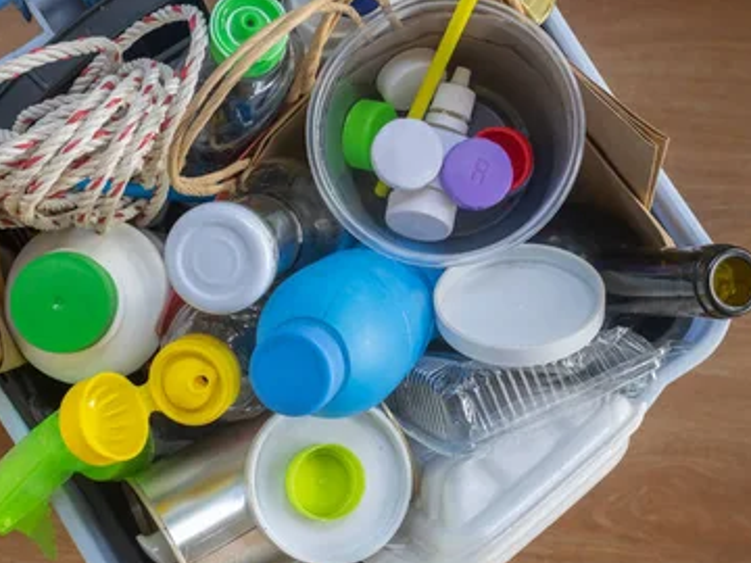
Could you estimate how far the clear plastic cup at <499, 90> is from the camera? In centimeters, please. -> The depth is 75.7 cm.
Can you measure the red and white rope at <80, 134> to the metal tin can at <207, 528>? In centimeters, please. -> Roughly 19.6 cm.
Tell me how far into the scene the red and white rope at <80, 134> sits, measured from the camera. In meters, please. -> Close to 0.663 m.
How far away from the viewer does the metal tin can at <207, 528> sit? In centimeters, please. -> The camera is 73.9 cm from the metal tin can at <207, 528>.
